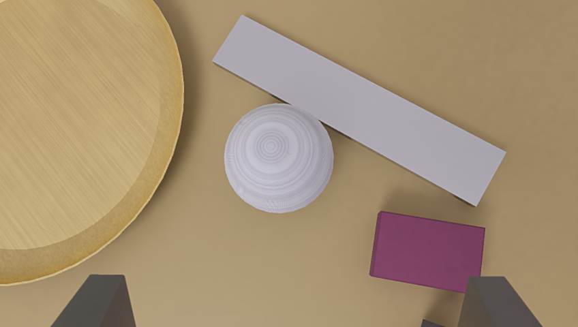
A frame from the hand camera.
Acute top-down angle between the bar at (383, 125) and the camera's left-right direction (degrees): 31
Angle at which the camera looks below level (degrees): 77
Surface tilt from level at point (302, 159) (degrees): 36
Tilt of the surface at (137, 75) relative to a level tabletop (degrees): 0
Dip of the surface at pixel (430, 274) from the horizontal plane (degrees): 0
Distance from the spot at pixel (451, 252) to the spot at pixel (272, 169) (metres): 0.098
